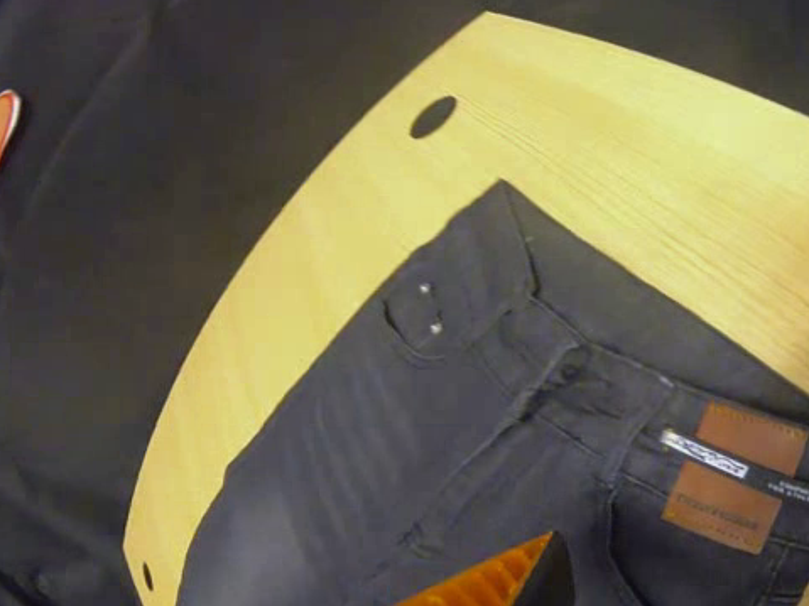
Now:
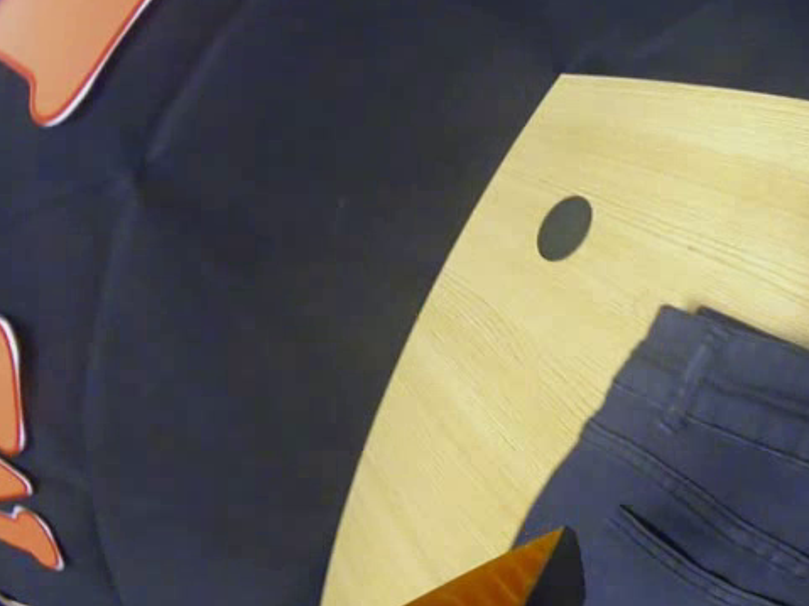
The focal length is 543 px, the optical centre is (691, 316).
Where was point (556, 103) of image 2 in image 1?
[474, 32]
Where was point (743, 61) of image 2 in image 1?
[652, 33]
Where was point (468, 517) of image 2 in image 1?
[289, 340]
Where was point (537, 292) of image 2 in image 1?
[395, 158]
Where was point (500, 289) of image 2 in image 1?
[371, 153]
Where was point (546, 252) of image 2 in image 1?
[414, 131]
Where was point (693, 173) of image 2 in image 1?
[533, 90]
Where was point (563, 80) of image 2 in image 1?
[487, 15]
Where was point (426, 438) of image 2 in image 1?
[280, 269]
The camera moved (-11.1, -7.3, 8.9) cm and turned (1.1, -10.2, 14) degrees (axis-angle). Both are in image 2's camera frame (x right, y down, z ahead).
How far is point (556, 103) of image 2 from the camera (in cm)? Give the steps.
In image 1: (474, 32)
Lens distortion: too large to triangulate
Depth by eye ≈ 48.7 cm
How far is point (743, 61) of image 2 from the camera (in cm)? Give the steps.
In image 1: (652, 33)
Lens distortion: too large to triangulate
Depth by eye ≈ 62.7 cm
